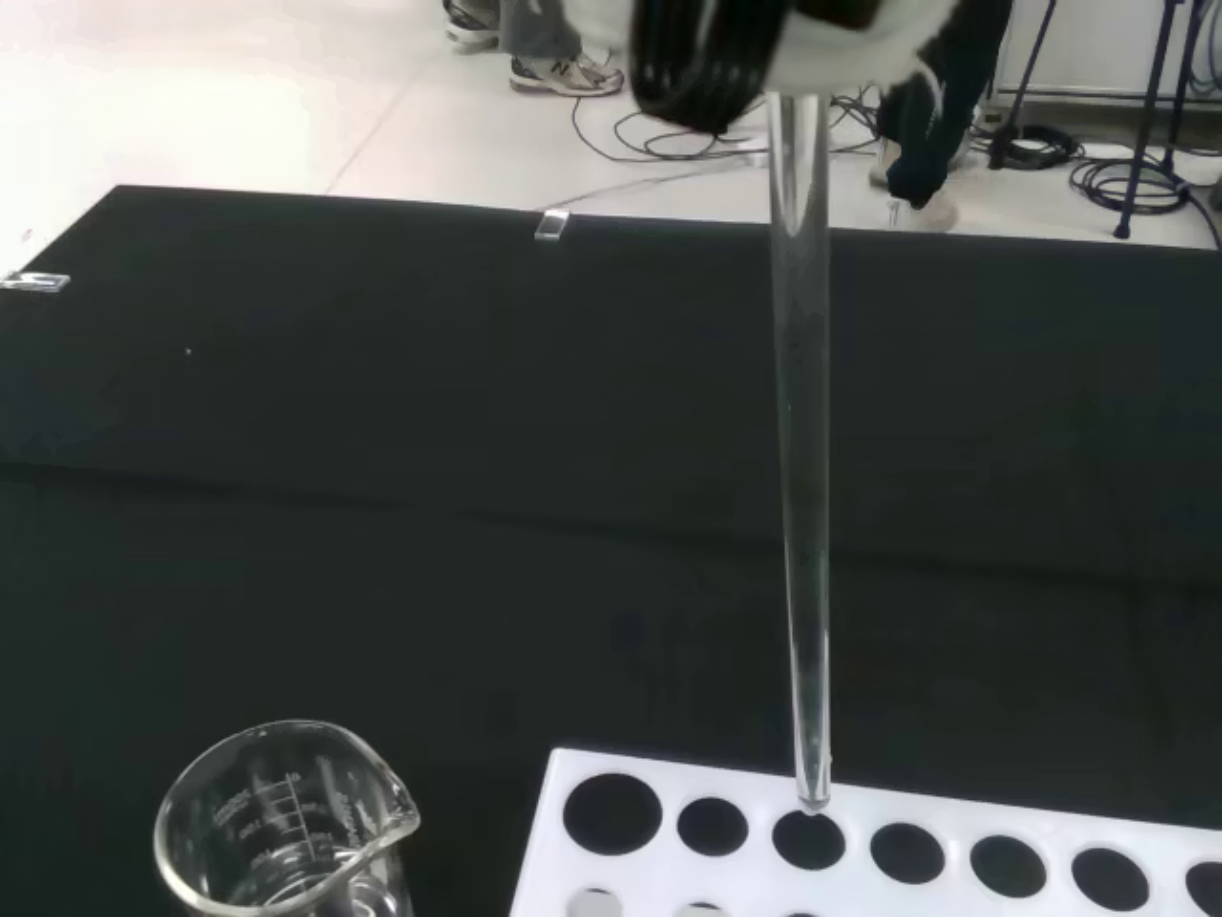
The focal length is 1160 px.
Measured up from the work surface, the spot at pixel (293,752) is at 0.085 m.
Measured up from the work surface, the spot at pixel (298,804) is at 0.058 m.
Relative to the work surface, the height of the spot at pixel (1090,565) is 0.000 m.
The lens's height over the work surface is 0.392 m.
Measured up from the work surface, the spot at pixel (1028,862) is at 0.086 m.
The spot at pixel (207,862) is 0.071 m above the work surface.
